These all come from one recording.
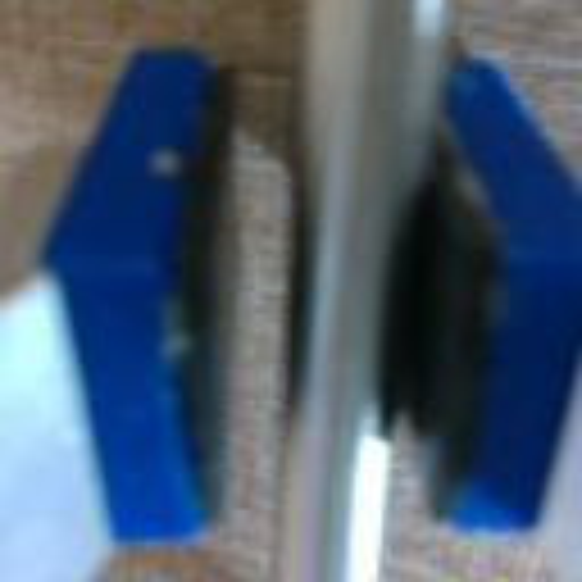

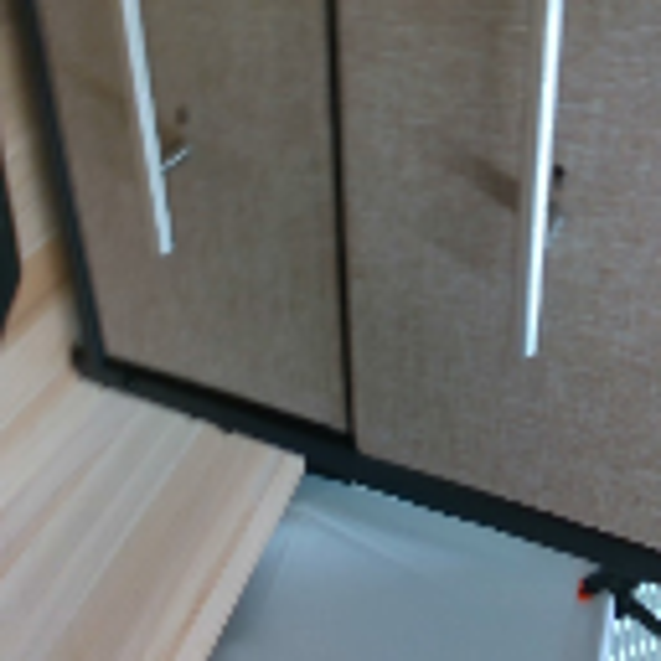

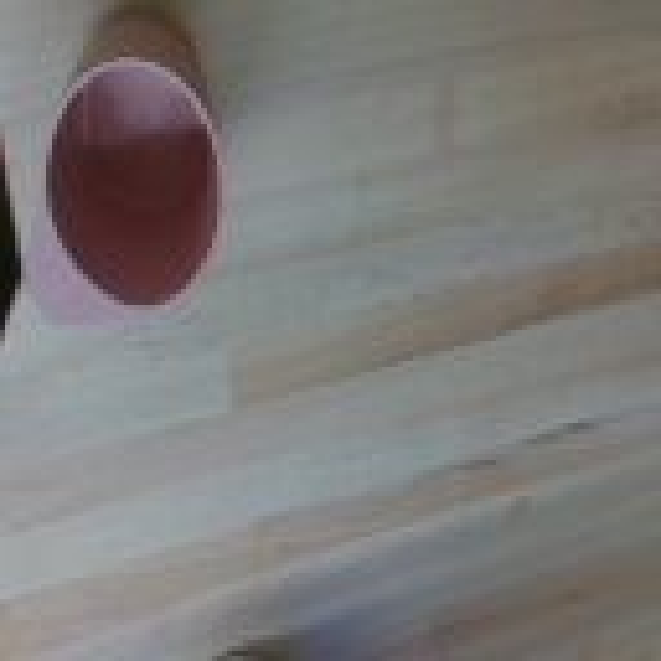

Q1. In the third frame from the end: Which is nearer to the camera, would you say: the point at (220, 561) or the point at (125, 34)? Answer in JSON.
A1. {"answer": "point at (125, 34)"}

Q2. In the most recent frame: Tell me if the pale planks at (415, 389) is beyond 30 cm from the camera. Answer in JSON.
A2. {"answer": true}

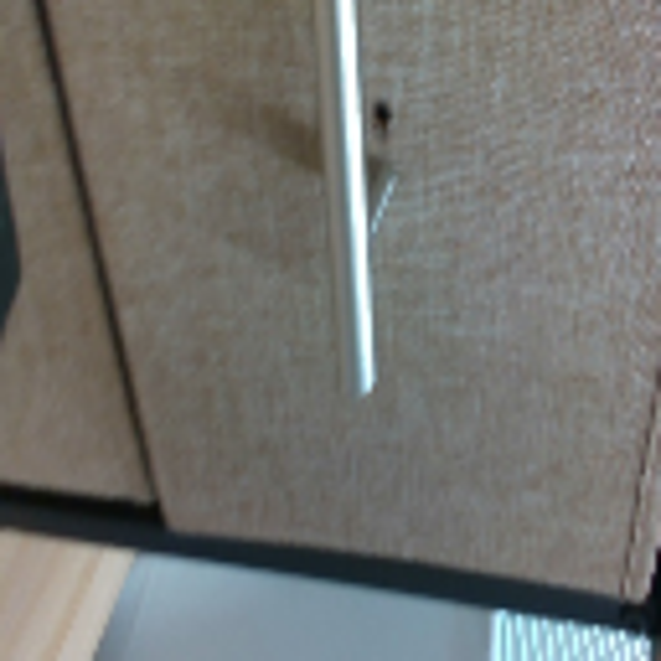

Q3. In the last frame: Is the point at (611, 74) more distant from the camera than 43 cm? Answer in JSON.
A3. {"answer": false}

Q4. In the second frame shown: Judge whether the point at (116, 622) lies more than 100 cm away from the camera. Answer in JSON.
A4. {"answer": false}

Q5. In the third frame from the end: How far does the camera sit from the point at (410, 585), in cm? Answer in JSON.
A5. {"answer_cm": 79.9}

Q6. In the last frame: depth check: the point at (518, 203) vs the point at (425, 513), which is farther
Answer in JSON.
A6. {"answer": "point at (425, 513)"}

